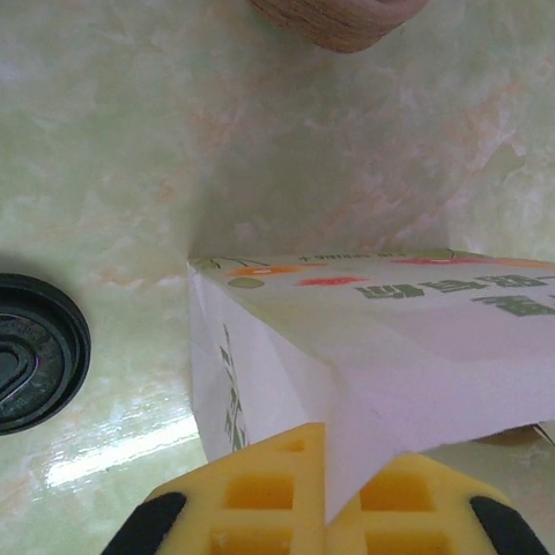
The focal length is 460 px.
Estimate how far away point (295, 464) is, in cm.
7.3
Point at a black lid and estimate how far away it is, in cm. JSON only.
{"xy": [21, 343], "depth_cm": 24.0}
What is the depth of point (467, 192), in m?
0.373
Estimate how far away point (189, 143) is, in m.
0.287
